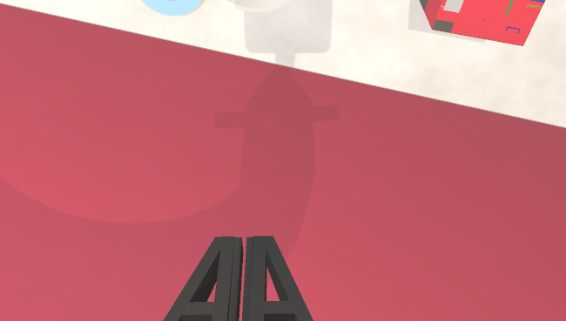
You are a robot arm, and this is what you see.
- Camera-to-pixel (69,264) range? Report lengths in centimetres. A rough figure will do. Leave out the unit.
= 55
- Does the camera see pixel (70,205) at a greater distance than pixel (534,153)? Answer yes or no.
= no
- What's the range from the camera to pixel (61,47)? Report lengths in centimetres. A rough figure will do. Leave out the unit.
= 83
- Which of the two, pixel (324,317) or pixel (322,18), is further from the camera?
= pixel (324,317)
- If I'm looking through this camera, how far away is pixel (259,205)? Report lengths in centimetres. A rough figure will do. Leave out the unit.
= 67
